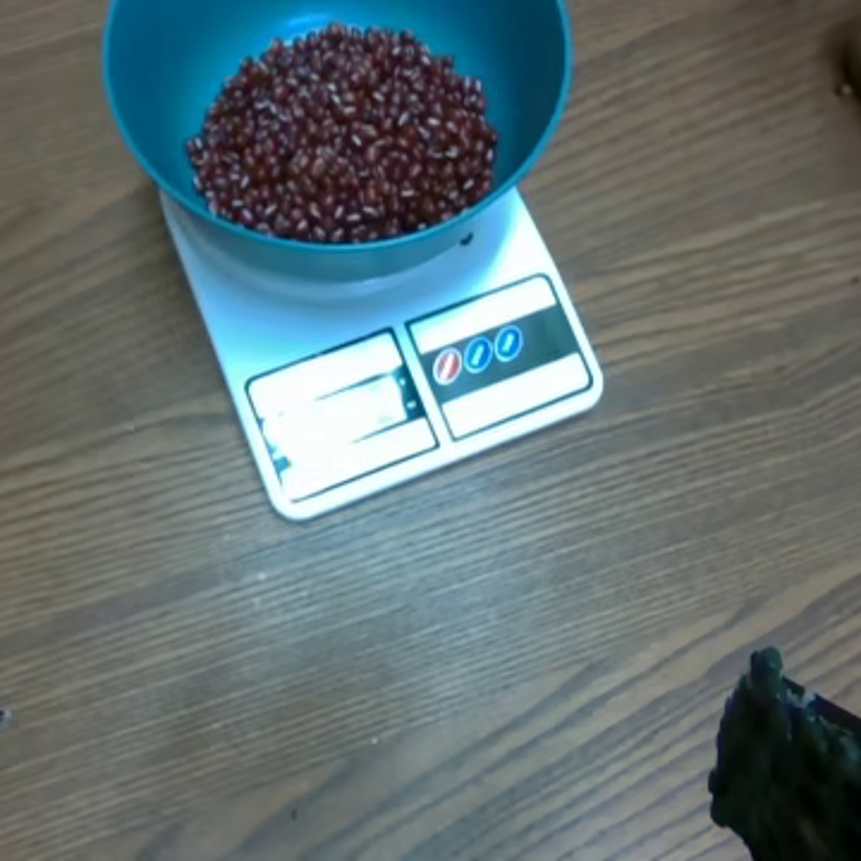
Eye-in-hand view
In the gripper frame, the vertical correction needed to align with the bowl at 180,44 is 0.075 metres up.
Ignoring sideways offset, the bowl at 180,44 is ahead of the fingertips along the gripper's pointing direction by 0.278 metres.
The left/right gap between the gripper fingers and the scale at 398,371 measures 0.013 metres to the right.
Taken left-right from the claw, the bowl at 180,44 is located 0.075 metres to the left.
